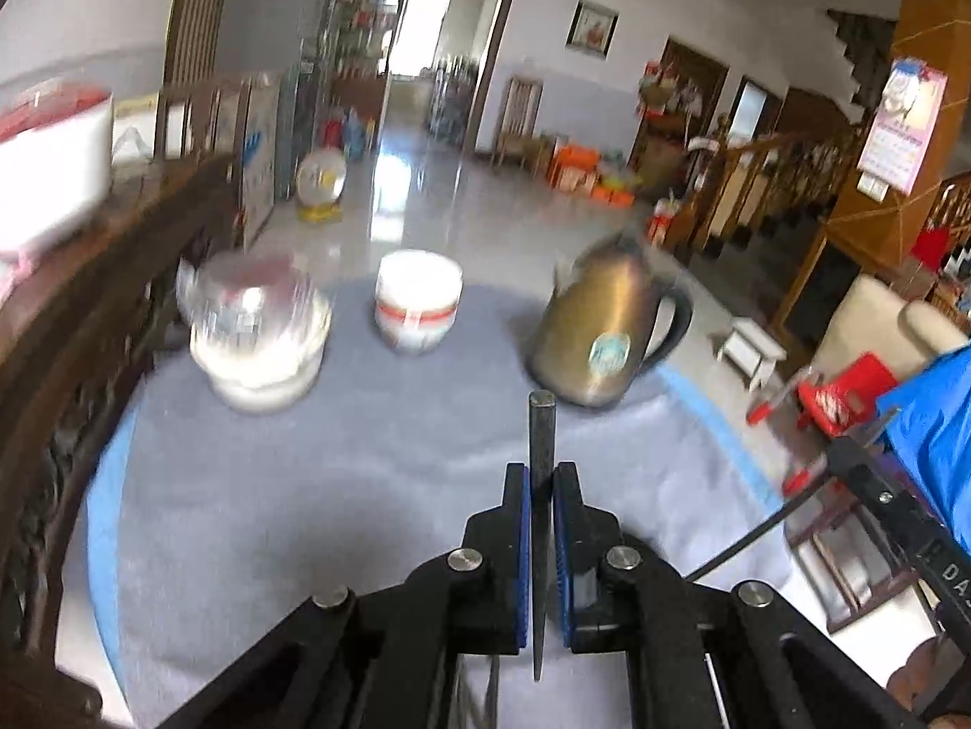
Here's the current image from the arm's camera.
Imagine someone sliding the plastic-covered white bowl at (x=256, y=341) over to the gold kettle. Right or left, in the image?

right

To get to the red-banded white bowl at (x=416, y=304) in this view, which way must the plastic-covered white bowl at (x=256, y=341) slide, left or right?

right

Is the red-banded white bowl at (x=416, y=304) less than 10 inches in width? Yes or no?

yes

